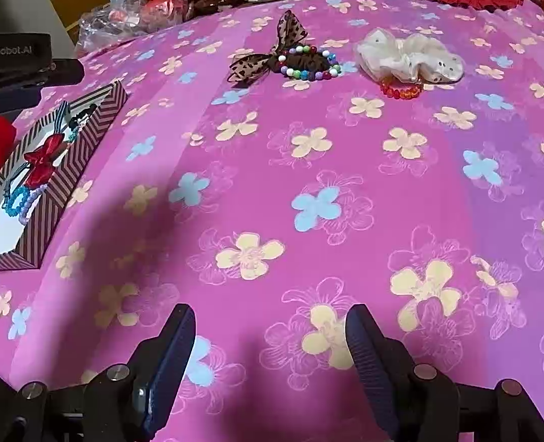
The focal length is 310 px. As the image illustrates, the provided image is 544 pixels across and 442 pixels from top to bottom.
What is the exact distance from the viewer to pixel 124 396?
64 mm

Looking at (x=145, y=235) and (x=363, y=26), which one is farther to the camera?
(x=363, y=26)

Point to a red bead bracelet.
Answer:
(402,90)

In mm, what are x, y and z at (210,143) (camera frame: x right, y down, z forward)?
(-62, -79, 306)

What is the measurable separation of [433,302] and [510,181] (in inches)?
5.26

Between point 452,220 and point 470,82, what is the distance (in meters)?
0.223

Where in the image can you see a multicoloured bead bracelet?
[311,64]

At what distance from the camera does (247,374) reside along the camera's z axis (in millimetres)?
164

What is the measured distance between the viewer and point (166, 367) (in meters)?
0.079

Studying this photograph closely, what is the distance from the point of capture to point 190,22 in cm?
71.0

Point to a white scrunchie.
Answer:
[409, 61]

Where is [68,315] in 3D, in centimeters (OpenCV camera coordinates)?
(-17.5, 8.0, 21.7)

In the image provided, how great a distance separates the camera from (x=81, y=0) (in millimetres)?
996

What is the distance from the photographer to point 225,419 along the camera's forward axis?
0.490ft

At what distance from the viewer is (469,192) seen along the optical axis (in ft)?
0.667

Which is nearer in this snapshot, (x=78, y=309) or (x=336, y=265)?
(x=336, y=265)

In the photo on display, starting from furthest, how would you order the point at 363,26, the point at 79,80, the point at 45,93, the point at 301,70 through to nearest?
1. the point at 45,93
2. the point at 363,26
3. the point at 301,70
4. the point at 79,80

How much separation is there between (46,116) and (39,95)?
1.318 ft

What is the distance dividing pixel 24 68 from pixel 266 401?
0.731 ft

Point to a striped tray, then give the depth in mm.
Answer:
[71,172], 324 mm

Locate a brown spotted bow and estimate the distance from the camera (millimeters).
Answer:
(291, 32), 383 millimeters

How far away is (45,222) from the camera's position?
0.276 m
